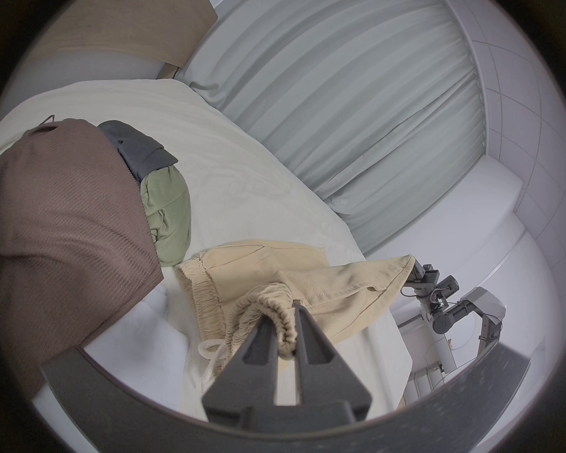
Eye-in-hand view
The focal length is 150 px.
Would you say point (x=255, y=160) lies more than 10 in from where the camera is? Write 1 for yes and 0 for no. 1
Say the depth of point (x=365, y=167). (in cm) 115.7 cm
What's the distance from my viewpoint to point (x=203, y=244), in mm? 214 mm
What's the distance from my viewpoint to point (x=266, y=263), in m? 0.265 m
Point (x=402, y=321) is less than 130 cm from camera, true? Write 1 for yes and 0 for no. 0
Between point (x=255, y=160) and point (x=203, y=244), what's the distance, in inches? 21.3 in
